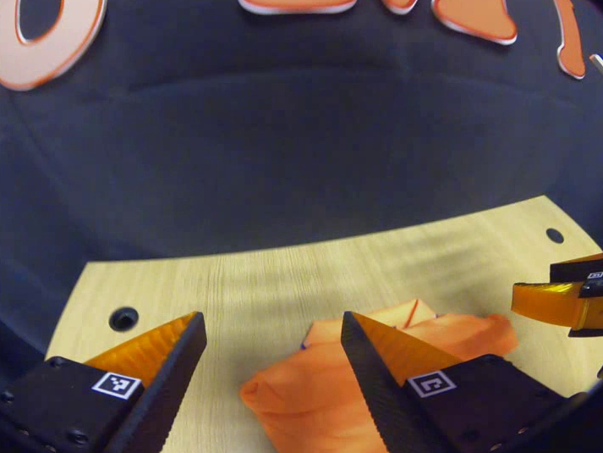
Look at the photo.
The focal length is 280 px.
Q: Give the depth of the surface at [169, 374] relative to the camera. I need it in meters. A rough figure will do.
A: 0.08m
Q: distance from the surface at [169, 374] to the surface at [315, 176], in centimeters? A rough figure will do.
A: 31cm
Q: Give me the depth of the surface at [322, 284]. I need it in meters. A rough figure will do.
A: 0.40m
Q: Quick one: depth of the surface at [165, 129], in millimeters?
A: 261mm
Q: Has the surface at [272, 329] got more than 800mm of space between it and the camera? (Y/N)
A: N
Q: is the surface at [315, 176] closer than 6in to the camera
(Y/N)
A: N
